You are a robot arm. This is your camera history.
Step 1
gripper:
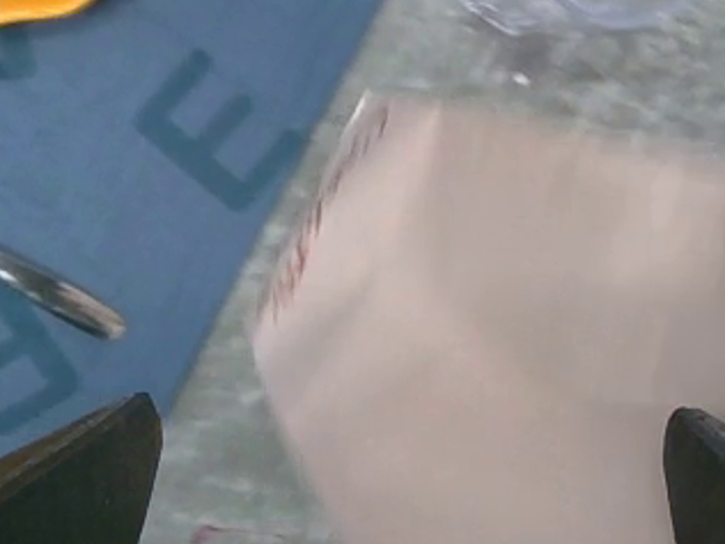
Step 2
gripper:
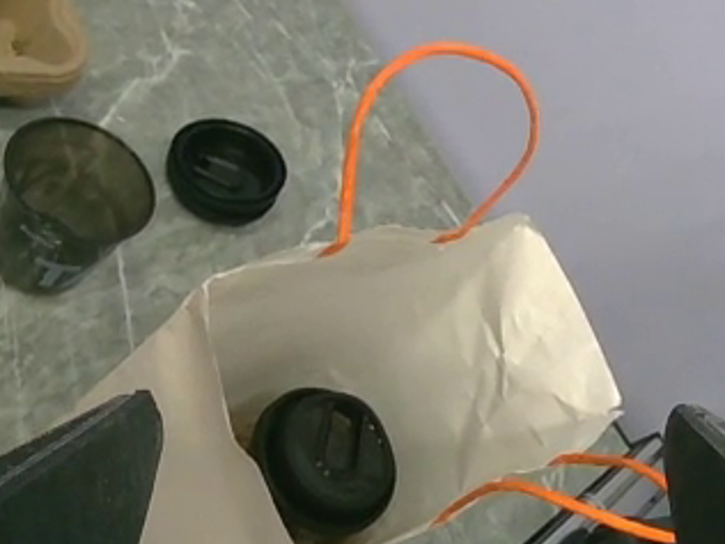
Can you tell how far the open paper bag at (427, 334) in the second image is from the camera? Approx. 51.7 cm
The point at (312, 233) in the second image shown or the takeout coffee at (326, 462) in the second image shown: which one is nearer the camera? The takeout coffee at (326, 462) in the second image shown
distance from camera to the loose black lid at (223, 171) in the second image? Approx. 73.3 cm
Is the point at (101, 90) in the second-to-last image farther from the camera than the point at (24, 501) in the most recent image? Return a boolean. True
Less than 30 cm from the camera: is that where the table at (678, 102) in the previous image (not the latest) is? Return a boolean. False
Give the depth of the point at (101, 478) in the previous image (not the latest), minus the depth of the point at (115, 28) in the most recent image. -64.2 cm
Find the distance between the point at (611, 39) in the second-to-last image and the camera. Approx. 41.7 cm
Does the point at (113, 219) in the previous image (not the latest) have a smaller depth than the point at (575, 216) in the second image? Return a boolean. True
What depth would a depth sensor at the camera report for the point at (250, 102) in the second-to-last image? Approx. 37.6 cm
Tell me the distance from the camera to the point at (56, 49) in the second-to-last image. Approx. 35.6 cm
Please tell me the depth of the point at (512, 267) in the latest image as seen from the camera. Approx. 47.5 cm
